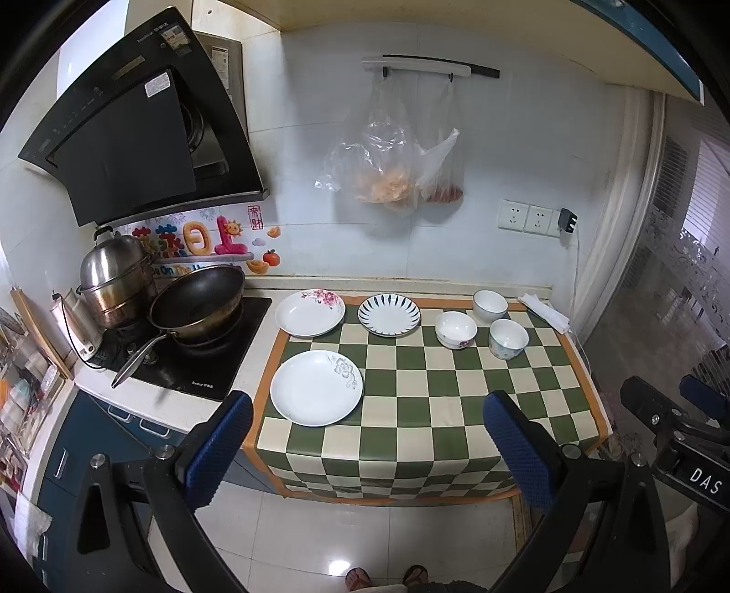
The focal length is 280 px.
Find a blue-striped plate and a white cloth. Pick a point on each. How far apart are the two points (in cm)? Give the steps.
Blue-striped plate: pixel (391, 315), depth ≈ 82.1 cm
White cloth: pixel (561, 324), depth ≈ 74.7 cm
Offset in the image plane ≈ 55.4 cm
Depth offset = 82.1 - 74.7 = 7.4 cm
Distance = √(offset in the image plane² + depth offset²) = √(55.4² + 7.4²) = 55.9 cm
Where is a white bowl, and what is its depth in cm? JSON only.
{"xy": [455, 328], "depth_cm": 74.7}
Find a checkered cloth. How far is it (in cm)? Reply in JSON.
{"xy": [416, 437], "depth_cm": 53.1}
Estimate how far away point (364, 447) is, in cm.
51.7
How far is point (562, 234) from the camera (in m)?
0.725
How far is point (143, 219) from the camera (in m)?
0.661
